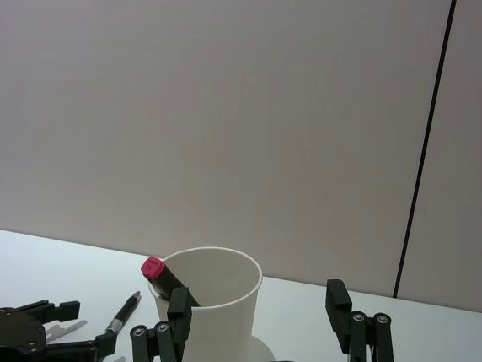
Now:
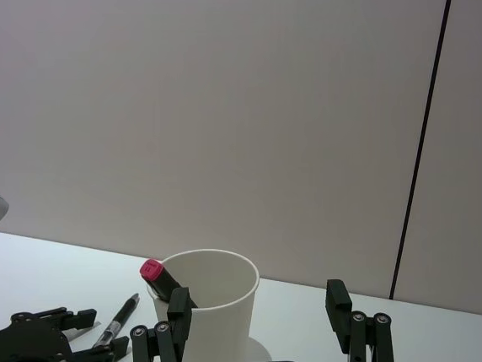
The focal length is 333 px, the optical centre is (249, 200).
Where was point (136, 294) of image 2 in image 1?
[138, 292]
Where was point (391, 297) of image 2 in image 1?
[394, 295]
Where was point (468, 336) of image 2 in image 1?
[471, 335]
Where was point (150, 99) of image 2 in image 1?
[151, 94]
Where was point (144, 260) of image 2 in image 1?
[145, 258]
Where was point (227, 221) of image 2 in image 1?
[229, 218]
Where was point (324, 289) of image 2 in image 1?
[325, 289]
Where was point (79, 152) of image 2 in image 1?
[78, 147]
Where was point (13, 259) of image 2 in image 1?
[10, 256]
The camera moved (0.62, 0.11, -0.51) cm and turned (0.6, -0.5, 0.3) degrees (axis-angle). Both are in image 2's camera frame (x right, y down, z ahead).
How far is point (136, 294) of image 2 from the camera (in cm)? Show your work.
Same point in image 1: (138, 292)
Lens distortion: small
With the camera's turn undone = (138, 292) rotated by (-0.6, 0.5, -0.3) degrees = (141, 296)
Shift in x = 141 - 136 = 5 px, too small to triangulate
Depth by eye ≈ 40.5 cm
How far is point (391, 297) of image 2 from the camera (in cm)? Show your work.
Same point in image 1: (394, 295)
Lens distortion: small
With the camera's turn undone = (394, 295) rotated by (-0.6, 0.5, -0.3) degrees = (398, 298)
Shift in x = 398 - 391 = 7 px, too small to triangulate
Depth by eye ≈ 41.8 cm
